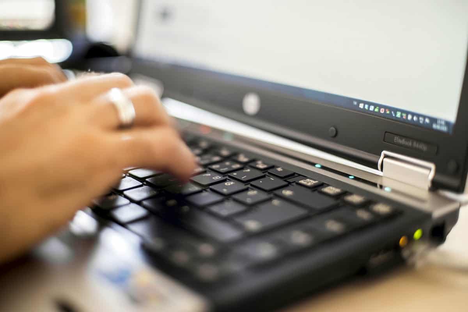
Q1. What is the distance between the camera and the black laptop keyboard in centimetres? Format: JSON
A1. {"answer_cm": 34.6}

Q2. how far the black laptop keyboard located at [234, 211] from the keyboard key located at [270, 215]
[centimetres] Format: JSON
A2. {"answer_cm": 1.9}

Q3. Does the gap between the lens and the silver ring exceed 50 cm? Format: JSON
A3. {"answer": false}

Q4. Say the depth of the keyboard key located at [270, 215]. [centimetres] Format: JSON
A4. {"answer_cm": 34.2}

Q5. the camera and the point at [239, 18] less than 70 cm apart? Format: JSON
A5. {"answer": true}

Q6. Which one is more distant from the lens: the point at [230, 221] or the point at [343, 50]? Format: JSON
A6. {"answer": "point at [343, 50]"}

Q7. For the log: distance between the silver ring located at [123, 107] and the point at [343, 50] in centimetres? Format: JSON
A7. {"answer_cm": 15.3}

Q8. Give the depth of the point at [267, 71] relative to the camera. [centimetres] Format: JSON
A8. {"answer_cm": 49.2}

